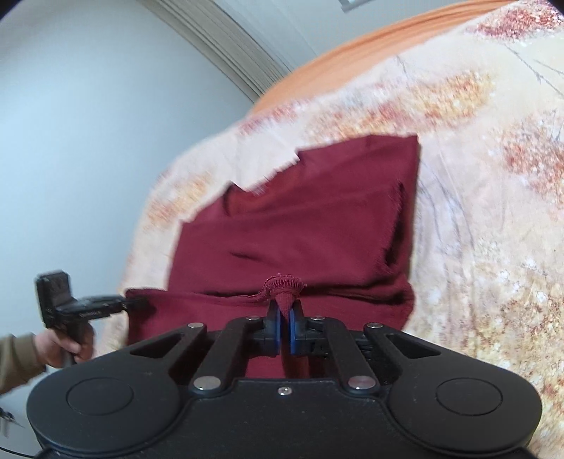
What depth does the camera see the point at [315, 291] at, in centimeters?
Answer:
Around 23.2 cm.
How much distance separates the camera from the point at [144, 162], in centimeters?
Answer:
I'd estimate 156.7 cm.
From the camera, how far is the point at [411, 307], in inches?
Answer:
Estimated at 6.7 in.
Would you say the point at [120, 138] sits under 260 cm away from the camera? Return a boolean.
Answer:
true
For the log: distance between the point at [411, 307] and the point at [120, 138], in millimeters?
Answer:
I get 1911 mm.
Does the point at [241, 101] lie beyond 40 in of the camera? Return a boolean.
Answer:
true
